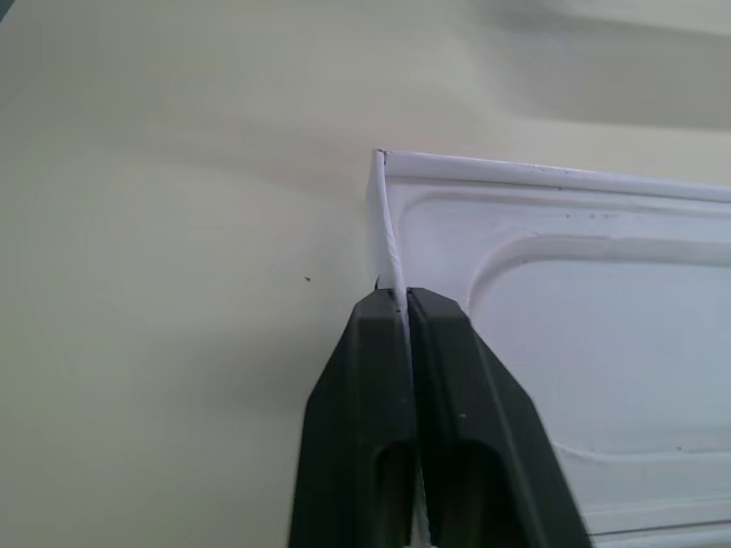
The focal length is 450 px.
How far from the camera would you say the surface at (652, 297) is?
12.0 centimetres
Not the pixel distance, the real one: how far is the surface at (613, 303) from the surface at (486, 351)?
6.6 centimetres
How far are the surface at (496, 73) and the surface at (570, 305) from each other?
10.6 centimetres
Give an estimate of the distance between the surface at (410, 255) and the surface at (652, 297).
6.9 centimetres
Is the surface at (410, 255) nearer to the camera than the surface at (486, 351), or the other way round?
the surface at (486, 351)
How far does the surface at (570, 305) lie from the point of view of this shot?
11.5 centimetres
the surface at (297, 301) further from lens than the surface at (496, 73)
no
